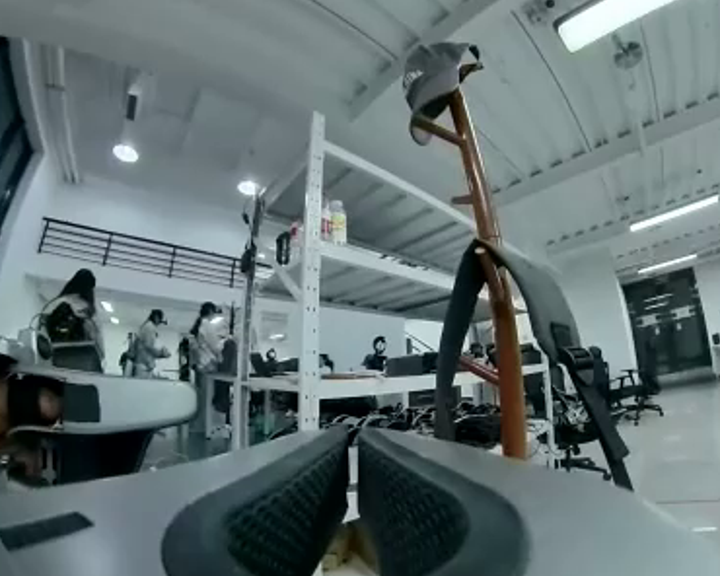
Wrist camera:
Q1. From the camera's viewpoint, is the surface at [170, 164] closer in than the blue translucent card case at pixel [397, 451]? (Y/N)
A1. I don't see a blue translucent card case.

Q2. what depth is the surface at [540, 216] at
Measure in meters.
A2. 3.44 m.

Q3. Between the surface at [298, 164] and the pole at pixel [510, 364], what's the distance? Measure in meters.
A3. 1.08 m.

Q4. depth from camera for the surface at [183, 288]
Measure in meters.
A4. 5.22 m.

